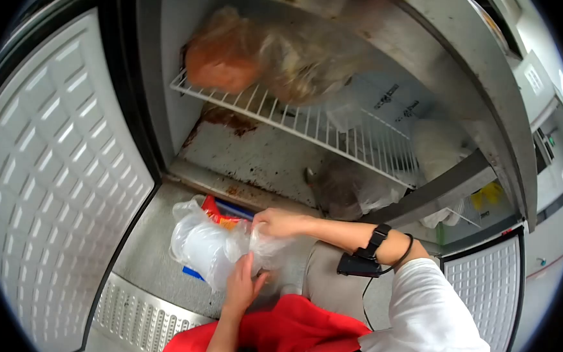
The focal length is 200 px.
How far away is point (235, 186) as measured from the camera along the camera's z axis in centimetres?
57.5

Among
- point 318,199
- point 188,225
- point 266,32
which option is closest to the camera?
point 266,32

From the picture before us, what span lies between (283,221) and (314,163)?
0.398 meters

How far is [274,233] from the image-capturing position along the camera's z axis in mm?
384

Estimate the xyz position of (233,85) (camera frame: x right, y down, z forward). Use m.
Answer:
(-0.089, -0.168, 0.334)

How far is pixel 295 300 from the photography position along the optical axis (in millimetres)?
435

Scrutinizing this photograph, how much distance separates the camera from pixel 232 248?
1.494 ft

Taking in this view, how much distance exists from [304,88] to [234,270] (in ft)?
1.351

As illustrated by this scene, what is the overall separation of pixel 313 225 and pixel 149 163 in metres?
0.406

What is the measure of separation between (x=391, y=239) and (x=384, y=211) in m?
0.286

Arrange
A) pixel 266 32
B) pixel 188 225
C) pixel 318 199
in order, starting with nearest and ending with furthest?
pixel 266 32 → pixel 188 225 → pixel 318 199

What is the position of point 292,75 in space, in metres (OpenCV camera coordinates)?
(0.021, -0.189, 0.338)

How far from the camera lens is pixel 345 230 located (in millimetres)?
329

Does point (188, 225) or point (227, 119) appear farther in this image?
point (227, 119)

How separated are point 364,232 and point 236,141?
1.657 ft

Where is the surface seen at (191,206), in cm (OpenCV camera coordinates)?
(-26.9, 9.3, 54.6)

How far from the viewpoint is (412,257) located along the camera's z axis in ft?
0.801

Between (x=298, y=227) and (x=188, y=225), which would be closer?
(x=298, y=227)

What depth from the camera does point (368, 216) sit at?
1.929 ft

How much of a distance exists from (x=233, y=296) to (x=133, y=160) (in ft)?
1.220

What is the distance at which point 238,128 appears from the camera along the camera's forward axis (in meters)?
0.681

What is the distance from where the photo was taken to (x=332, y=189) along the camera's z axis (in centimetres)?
62.0
